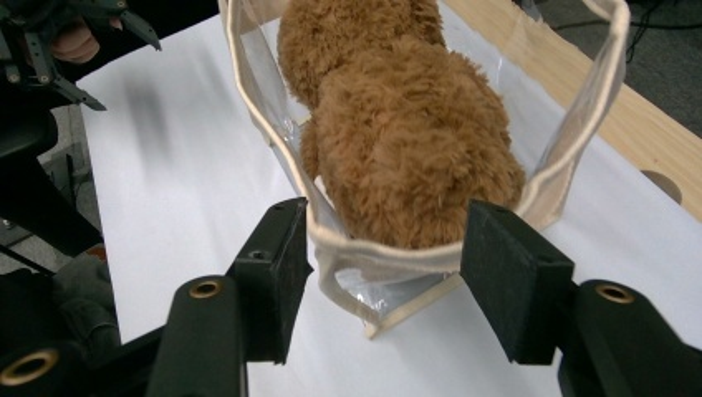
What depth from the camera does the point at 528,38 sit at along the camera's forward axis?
0.441 m

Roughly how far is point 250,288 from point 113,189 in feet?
1.444

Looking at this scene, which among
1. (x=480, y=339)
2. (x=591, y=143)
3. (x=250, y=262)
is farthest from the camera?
(x=591, y=143)

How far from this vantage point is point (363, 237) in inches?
8.36

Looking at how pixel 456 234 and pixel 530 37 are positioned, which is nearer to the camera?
pixel 456 234

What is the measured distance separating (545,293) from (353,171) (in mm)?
147

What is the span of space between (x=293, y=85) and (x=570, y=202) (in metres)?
0.269

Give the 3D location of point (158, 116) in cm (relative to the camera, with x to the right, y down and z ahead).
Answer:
(-25.3, -10.8, 47.1)

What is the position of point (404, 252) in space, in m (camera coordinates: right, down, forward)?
(0.026, 0.026, 0.175)

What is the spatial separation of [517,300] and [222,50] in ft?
1.786

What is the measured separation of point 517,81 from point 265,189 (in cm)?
30.8

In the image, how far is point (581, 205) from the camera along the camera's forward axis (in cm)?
32.6

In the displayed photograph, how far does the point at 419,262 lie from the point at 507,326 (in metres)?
0.100

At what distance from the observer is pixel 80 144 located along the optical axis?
4.725 feet

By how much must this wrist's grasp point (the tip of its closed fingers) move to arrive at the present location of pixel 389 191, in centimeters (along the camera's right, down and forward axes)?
(1.1, -1.0, 7.4)

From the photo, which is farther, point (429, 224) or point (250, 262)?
point (429, 224)

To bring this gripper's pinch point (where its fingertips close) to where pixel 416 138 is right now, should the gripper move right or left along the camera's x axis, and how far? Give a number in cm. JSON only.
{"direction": "right", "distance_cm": 2.4}

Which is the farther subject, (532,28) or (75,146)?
(75,146)

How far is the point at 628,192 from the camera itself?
32.5cm

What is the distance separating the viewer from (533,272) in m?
0.069

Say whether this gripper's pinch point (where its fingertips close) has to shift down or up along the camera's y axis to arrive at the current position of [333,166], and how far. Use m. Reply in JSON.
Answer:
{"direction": "up", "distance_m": 0.027}

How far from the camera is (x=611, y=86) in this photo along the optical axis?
151mm

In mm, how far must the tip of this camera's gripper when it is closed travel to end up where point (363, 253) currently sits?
64

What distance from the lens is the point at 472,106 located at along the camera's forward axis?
0.201 m

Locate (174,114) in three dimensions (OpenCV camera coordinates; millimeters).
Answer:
(-230, -109, 468)

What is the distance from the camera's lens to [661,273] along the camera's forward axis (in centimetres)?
29.0

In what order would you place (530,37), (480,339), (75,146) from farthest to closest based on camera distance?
(75,146)
(530,37)
(480,339)
